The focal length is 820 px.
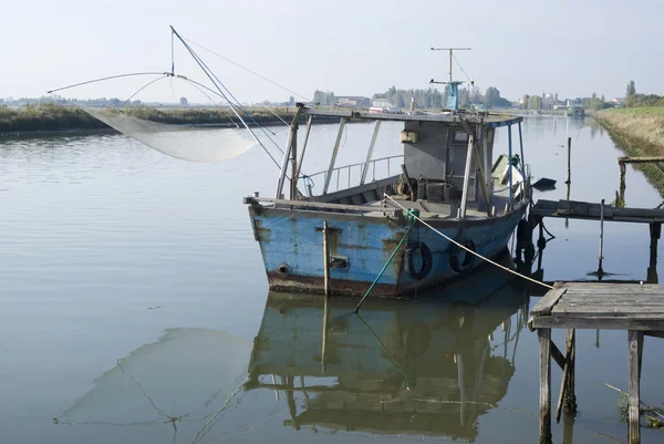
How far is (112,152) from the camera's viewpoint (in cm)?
4584

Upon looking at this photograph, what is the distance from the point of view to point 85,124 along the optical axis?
2520 inches

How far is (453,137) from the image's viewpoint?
16219 mm

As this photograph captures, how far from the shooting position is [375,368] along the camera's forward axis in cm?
1157

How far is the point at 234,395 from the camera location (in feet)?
33.3

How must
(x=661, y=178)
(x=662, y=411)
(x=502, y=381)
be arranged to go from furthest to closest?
(x=661, y=178)
(x=502, y=381)
(x=662, y=411)

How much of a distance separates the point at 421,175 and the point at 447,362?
17.4 feet

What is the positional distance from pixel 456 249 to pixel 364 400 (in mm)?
4881

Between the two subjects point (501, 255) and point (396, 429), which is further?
point (501, 255)

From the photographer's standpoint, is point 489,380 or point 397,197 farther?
point 397,197

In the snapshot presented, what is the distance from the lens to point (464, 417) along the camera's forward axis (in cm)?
963

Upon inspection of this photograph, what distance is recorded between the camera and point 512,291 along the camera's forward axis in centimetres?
1617

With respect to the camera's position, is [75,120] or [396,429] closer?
[396,429]

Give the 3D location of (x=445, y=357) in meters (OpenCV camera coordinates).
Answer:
(1.69, 2.01, 12.17)

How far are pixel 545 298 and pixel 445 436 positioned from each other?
200 centimetres

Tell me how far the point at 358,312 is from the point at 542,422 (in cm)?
572

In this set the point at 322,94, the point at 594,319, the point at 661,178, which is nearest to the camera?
the point at 594,319

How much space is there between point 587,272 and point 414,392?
8.29 metres

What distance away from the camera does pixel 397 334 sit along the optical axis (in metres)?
13.0

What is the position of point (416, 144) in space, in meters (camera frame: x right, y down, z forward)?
(1.70, -1.56, 16.41)

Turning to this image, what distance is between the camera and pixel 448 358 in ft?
39.8

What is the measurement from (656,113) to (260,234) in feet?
208

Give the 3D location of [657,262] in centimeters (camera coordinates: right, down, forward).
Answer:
(728, 91, 1823)
